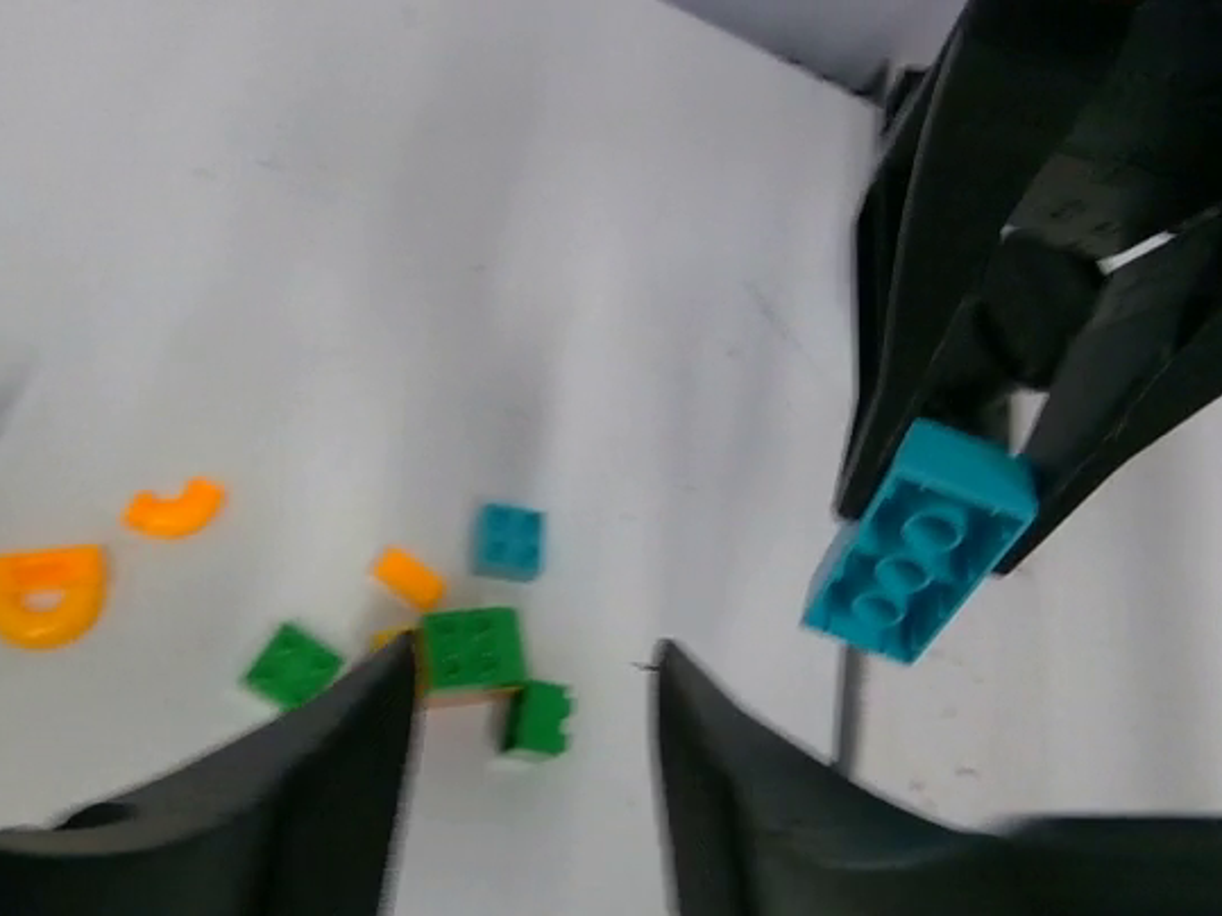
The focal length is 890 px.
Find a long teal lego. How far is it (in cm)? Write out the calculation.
Pixel: (955, 504)
Edges: (866, 510), (976, 585)
Span in the image = √((976 - 866)² + (585 - 510)²) = 133 px
Physical span ≈ 3.2 cm
Distance from the camera = focal length × physical span / span in the image = 890 × 3.2 / 133 = 21.4 cm
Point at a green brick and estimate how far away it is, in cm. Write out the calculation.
Pixel: (293, 667)
Edges: (270, 701), (316, 639)
Span in the image = √((316 - 270)² + (701 - 639)²) = 77 px
Physical span ≈ 3.1 cm
Distance from the camera = focal length × physical span / span in the image = 890 × 3.1 / 77 = 35.8 cm
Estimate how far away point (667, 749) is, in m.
0.128
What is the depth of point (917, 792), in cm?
47.4
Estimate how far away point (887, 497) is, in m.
0.204
